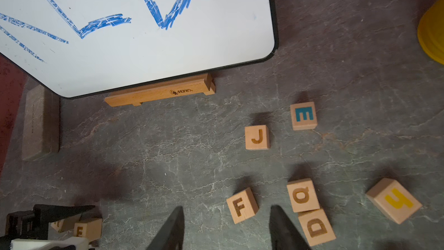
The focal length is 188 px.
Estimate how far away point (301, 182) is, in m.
0.223
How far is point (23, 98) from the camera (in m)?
0.520
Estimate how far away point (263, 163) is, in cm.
27.0
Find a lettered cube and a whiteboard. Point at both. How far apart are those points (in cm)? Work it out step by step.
Lettered cube: pixel (302, 195), depth: about 22.0 cm
Whiteboard: pixel (134, 58), depth: about 27.1 cm
Difference in the image plane: about 27.6 cm
Depth difference = 27.1 - 22.0 = 5.1 cm
Straight-line distance = sqrt(difference in the image plane^2 + depth difference^2) = sqrt(27.6^2 + 5.1^2) = 28.1 cm
